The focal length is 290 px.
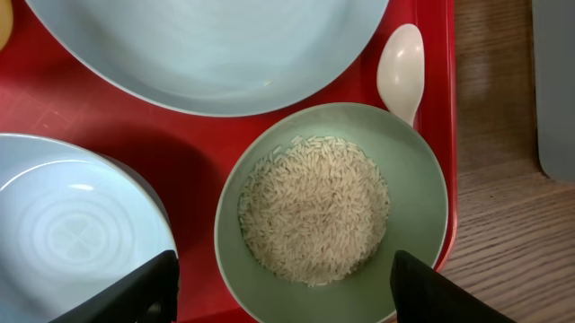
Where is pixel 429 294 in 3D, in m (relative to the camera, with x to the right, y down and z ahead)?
(0.035, 0.033, 0.071)

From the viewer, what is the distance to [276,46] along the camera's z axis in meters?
0.165

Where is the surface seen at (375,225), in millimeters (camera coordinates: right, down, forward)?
(53, 39, 179)

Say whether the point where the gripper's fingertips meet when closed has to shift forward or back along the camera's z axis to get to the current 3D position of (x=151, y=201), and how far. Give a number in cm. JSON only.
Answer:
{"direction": "forward", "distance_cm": 2.7}

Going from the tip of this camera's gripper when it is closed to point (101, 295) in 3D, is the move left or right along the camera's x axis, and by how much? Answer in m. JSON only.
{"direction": "left", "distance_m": 0.041}

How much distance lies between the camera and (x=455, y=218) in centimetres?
19.2

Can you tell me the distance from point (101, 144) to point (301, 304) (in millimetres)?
139

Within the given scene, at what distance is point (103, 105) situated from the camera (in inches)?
6.00

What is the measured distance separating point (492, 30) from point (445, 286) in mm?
206

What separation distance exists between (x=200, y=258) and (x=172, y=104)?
0.093m

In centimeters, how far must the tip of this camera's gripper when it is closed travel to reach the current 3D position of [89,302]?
5.4

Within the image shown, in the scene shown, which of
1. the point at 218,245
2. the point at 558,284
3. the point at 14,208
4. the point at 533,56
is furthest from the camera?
the point at 558,284

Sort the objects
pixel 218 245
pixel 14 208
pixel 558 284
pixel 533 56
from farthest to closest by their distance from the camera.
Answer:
pixel 558 284 > pixel 533 56 > pixel 14 208 > pixel 218 245

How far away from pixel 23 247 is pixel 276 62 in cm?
16.7

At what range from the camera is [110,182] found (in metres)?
0.154

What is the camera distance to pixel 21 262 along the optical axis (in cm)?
15.3

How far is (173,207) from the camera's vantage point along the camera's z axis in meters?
0.168

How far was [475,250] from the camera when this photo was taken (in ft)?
0.729

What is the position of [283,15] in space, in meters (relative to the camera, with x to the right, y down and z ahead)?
(-0.003, -0.083, 0.163)

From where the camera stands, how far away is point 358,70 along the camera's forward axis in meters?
0.179

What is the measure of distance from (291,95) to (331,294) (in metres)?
0.116

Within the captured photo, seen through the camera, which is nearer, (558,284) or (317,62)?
(317,62)

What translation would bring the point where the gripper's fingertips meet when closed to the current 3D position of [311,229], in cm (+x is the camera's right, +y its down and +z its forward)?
(1.4, 0.5, 7.6)

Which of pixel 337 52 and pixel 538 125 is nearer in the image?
pixel 337 52

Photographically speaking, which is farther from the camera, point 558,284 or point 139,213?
point 558,284

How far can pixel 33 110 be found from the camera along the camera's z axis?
146mm

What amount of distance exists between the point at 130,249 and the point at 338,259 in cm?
12.0
